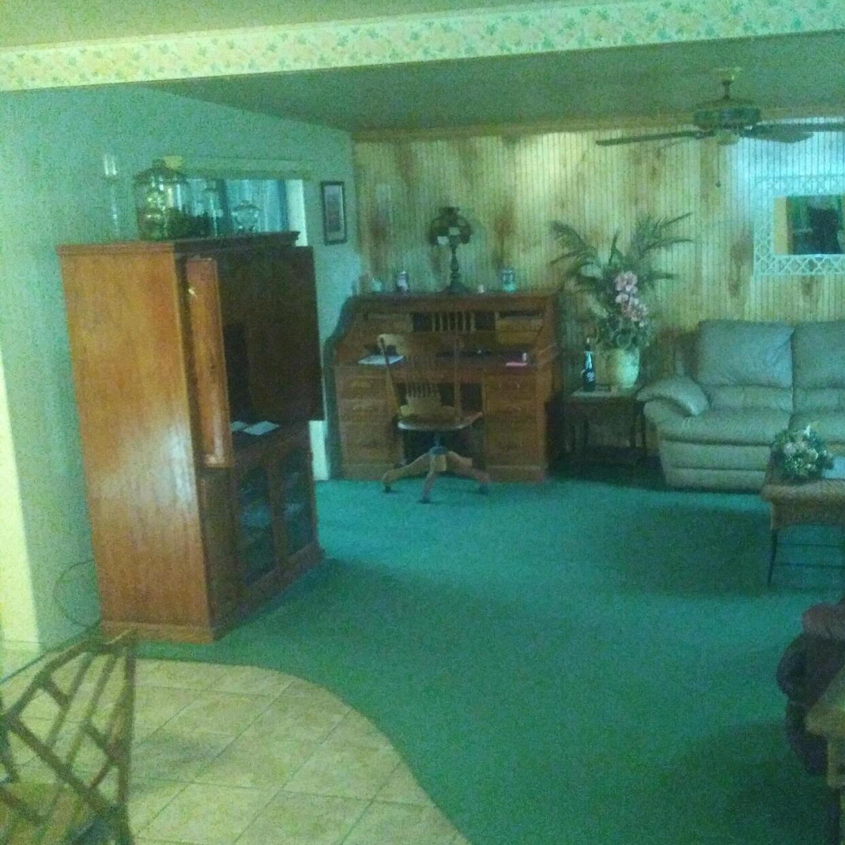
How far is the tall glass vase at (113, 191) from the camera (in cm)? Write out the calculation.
Endpoints: (108, 151), (118, 241)
True size ~ 38.1 cm
Size in pixels = sqrt((118 - 108)**2 + (241 - 151)**2) = 91 px
Focal length ~ 1060 px
Depth = focal length * true size / size in pixels = 1060 * 38.1 / 91 = 443.8 cm
